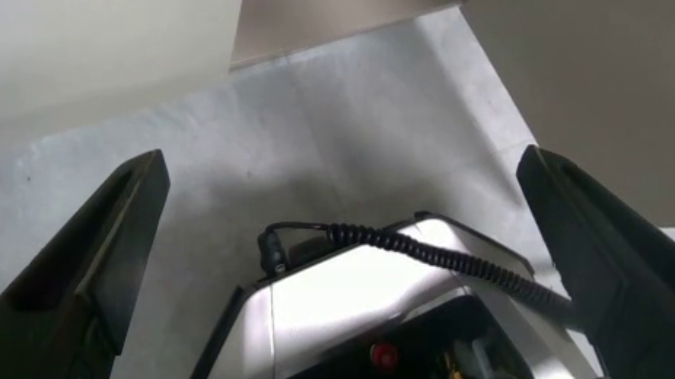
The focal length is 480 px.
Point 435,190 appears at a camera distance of 79.2 cm.
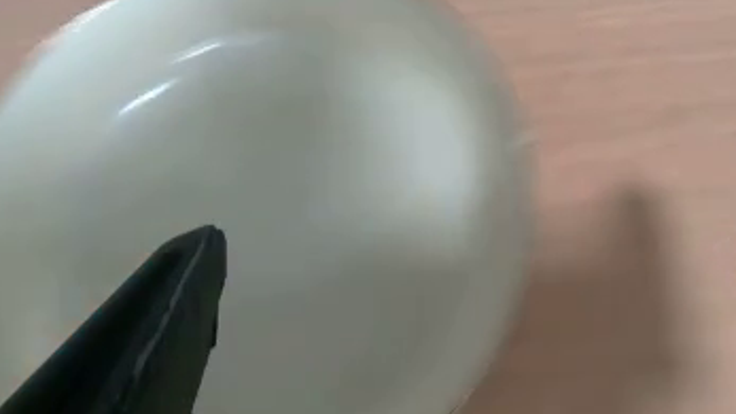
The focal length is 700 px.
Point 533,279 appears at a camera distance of 17.9 cm.
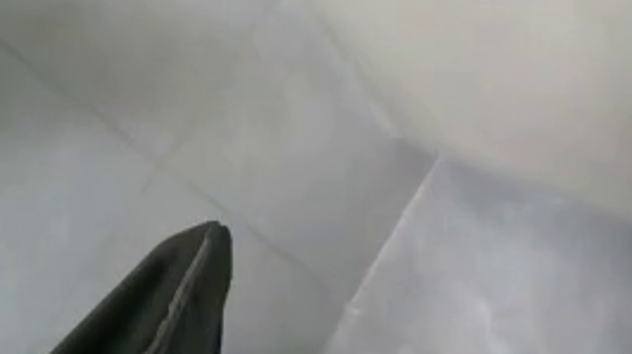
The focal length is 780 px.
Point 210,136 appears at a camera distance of 77.3 cm.
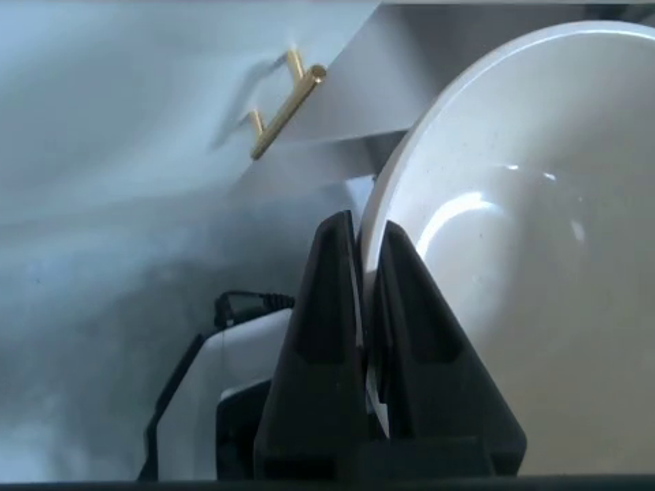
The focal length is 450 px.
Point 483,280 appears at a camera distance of 16.7 cm.
